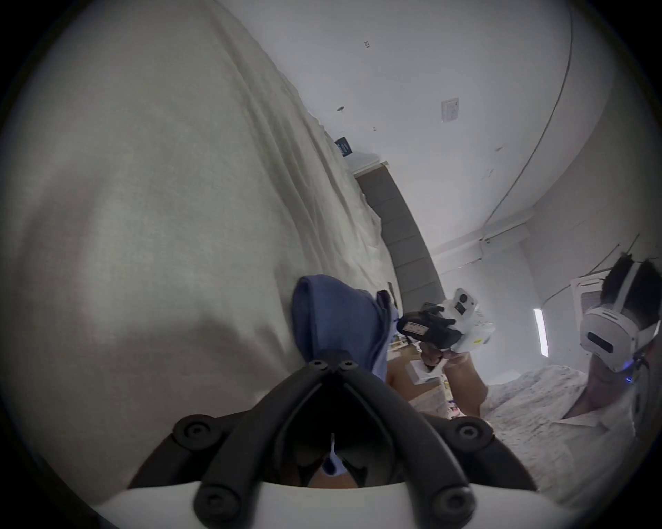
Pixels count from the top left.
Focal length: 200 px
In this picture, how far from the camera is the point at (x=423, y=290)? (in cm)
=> 110.1 cm
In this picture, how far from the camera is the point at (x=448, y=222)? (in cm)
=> 309.1 cm
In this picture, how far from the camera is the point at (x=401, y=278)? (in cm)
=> 115.8 cm
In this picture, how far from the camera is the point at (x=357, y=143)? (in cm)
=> 123.5 cm
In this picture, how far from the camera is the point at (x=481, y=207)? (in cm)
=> 272.6 cm
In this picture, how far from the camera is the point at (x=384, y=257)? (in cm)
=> 116.5 cm
